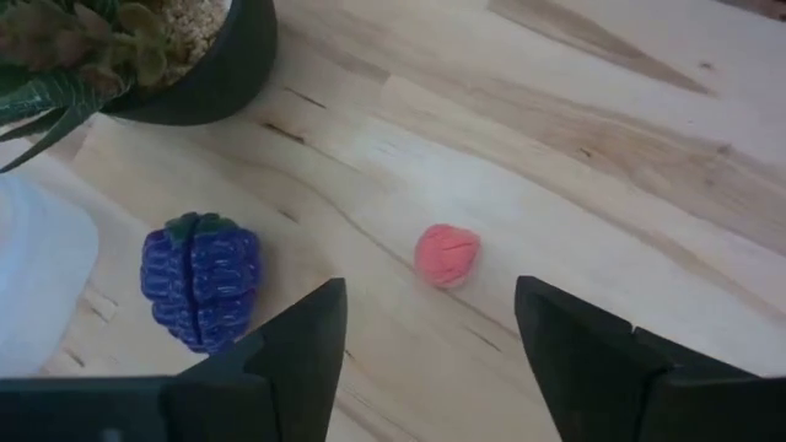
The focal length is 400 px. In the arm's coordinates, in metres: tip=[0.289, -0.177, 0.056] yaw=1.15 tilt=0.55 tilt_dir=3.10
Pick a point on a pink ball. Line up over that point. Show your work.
Pink ball: pixel (448, 244)
Where the gripper would land: (452, 288)
Gap right in the image ≈ 0.000 m
Gap up in the image ≈ 0.017 m
Image right, in the arm's axes = (cos(yaw), sin(yaw)) = (cos(1.15), sin(1.15)) = (0.408, 0.913)
Image up, in the arm's axes = (-sin(yaw), cos(yaw)) = (-0.913, 0.408)
Move = gap right × image right + gap up × image up = 0.000 × (0.408, 0.913) + 0.017 × (-0.913, 0.408) = (-0.016, 0.007) m
Target = tip + move = (0.289, -0.177) + (-0.016, 0.007) = (0.273, -0.170) m
Distance to move = √((-0.016)² + 0.007²) = 0.017 m
Lined up before moving (within 0.02 m)? 0.017 < 0.02, so yes
